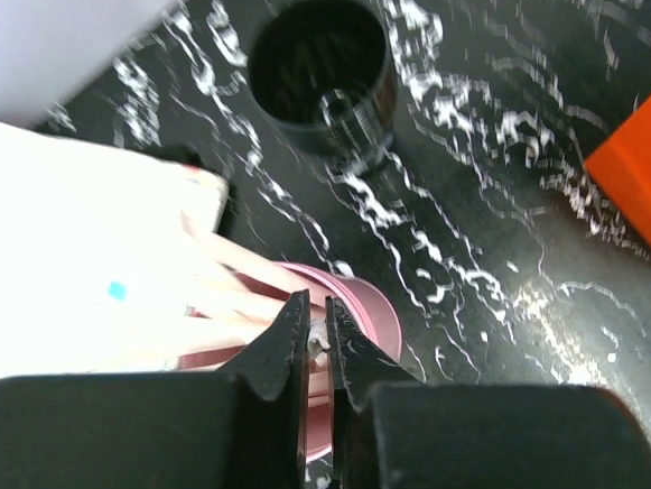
Along the camera's viewing axis, pixel [617, 21] is 350 mm out.
The distance between the lens and pixel [70, 10] is 406 mm.
The depth of pixel [539, 120] is 355 mm.
The extra depth of pixel [334, 111] over pixel [322, 127] is 104 mm.
From the camera, pixel [558, 324] is more distant than pixel [353, 325] by 218 mm.
A string stretched from pixel [334, 111] to pixel [353, 325] would measure 275 mm.
Measured point to point, pixel [558, 324] and pixel [617, 21] are 248 mm apart.
